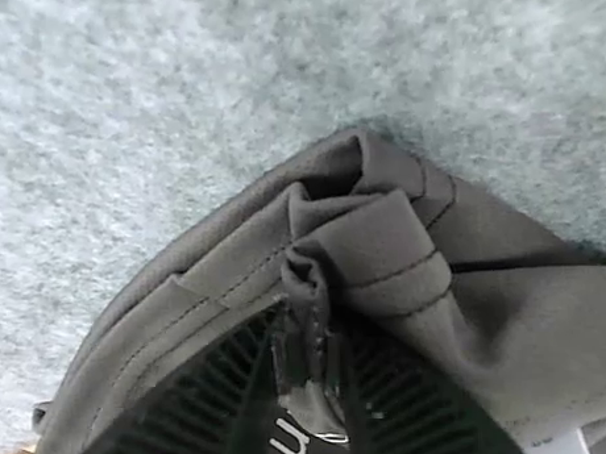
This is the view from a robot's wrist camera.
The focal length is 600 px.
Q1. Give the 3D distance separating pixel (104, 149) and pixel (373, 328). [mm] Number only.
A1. 63

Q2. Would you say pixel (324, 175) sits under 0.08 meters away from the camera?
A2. No

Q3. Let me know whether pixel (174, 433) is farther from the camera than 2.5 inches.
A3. Yes

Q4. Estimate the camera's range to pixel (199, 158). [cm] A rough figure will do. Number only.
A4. 12

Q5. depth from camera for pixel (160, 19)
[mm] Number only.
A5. 98

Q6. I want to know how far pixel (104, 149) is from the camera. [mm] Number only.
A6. 120

